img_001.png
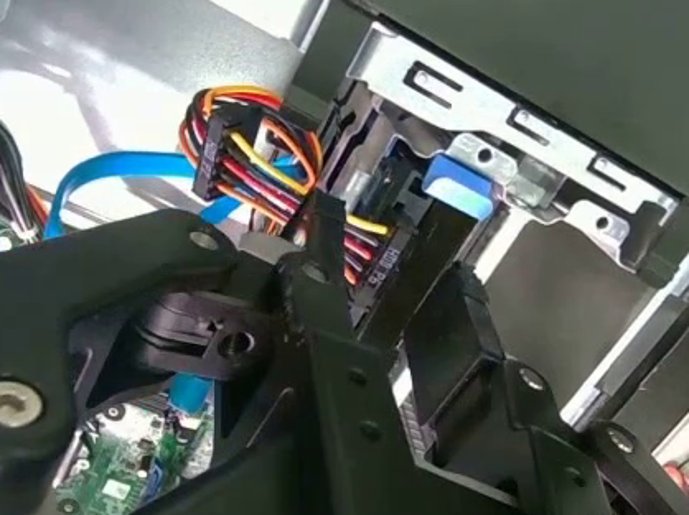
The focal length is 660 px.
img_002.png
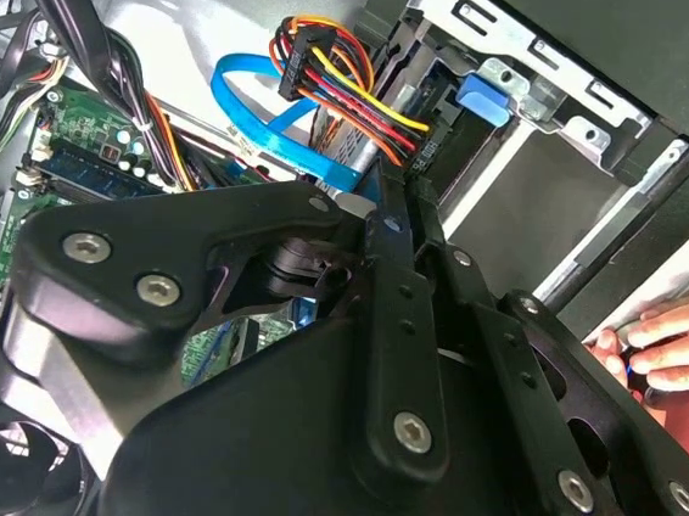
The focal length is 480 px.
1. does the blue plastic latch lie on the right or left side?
right
